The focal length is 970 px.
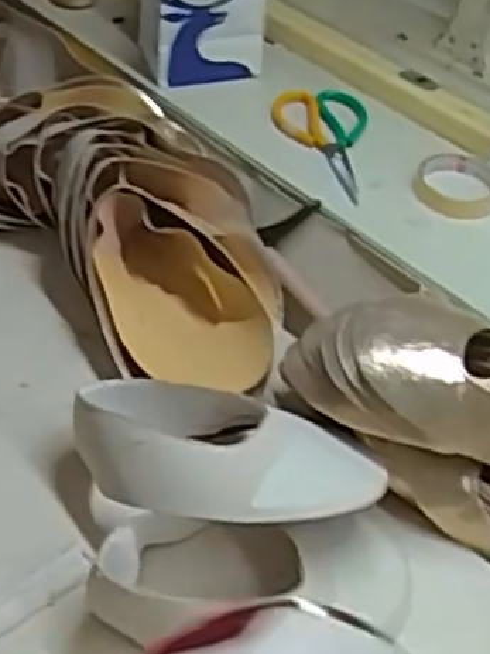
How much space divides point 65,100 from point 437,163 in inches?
15.43

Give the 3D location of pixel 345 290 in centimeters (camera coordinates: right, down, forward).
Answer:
(9.8, -3.7, 95.1)

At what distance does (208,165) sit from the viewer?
0.981 meters

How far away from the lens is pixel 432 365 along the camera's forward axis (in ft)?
2.512

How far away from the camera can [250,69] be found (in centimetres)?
111.7

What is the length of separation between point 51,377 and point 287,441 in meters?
0.251

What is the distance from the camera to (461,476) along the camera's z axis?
784mm

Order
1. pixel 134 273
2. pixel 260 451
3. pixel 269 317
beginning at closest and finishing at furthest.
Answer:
pixel 260 451, pixel 269 317, pixel 134 273

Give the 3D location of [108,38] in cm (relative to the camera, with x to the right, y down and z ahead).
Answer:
(-17.3, -36.5, 118.9)

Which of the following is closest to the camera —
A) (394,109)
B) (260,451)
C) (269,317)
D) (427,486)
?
(260,451)

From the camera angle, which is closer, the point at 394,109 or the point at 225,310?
the point at 225,310

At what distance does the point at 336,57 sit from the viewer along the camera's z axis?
3.763 feet

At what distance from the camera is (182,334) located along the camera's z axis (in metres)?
0.899

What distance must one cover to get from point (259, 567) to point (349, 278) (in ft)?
1.031

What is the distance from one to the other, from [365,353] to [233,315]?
16.7cm

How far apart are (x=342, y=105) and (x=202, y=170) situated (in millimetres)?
214

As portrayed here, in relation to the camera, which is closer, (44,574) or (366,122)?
(44,574)

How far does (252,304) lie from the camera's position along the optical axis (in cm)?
89.5

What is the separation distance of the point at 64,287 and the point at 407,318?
1.166 feet

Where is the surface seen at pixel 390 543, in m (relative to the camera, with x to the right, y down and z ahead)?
(0.112, 0.165, 0.773)

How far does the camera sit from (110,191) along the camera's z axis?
2.995 ft

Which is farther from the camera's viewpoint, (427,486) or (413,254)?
(413,254)

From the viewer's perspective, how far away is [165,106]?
106.0 cm
